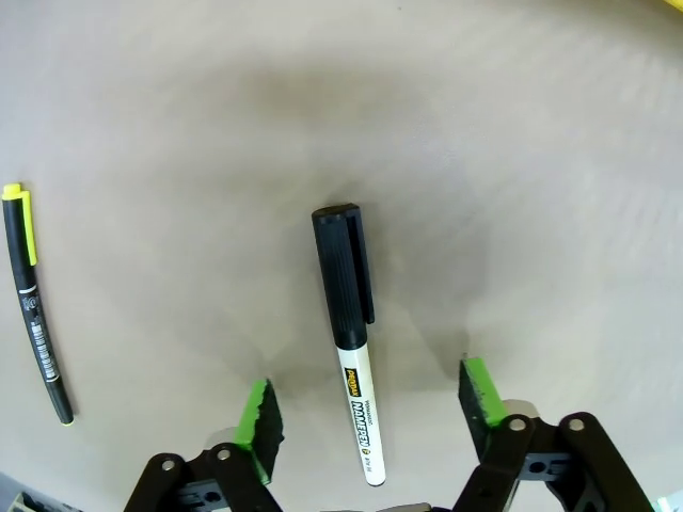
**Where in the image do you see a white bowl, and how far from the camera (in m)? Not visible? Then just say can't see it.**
can't see it

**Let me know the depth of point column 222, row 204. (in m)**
0.131 m.

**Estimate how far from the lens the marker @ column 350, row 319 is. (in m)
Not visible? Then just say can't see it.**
0.135 m.

